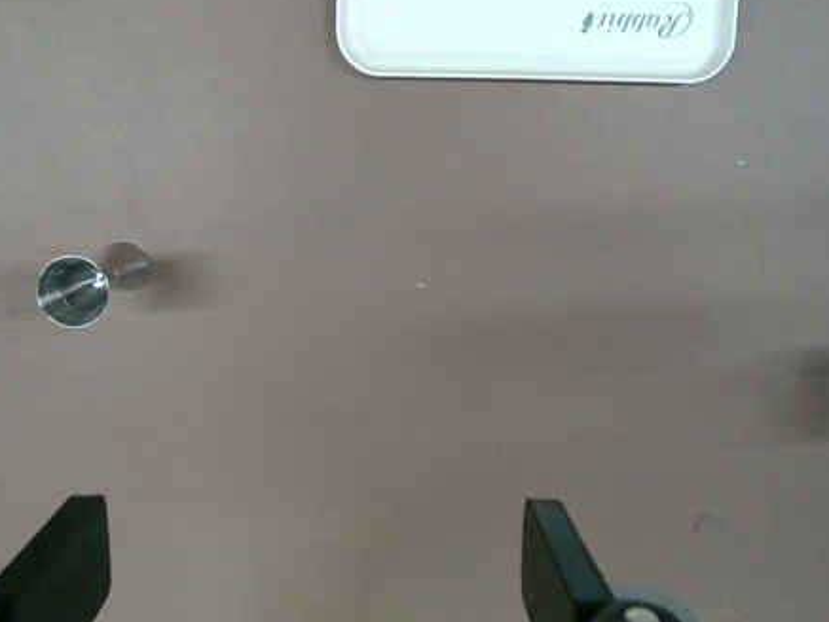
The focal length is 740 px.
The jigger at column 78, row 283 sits 373 mm from the gripper's fingertips.
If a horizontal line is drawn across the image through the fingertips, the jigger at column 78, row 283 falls above it.
